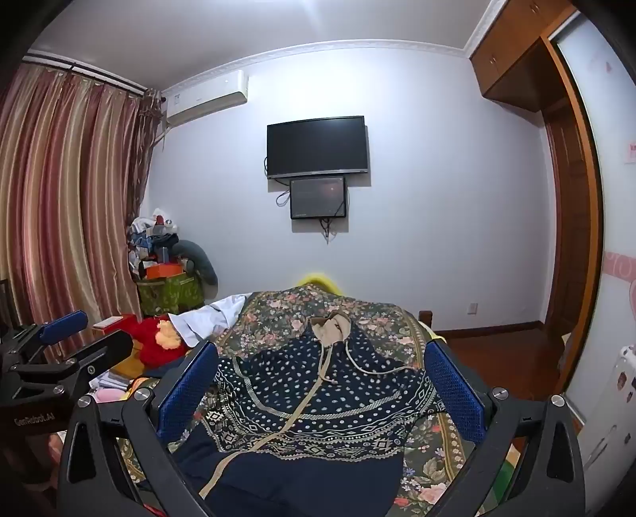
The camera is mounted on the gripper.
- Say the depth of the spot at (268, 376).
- The spot at (268, 376) sits about 59.8 cm away.
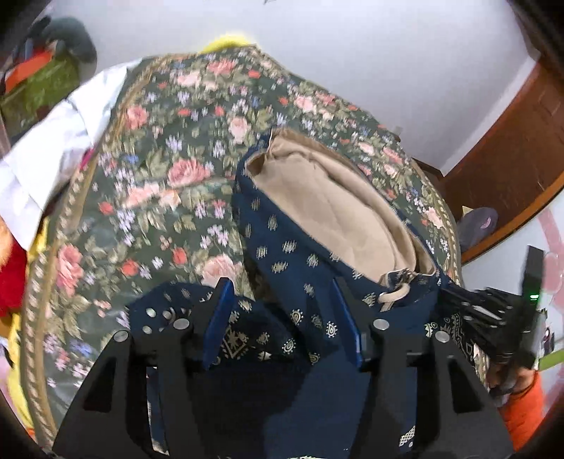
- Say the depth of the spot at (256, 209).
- The spot at (256, 209) sits about 22.3 cm away.
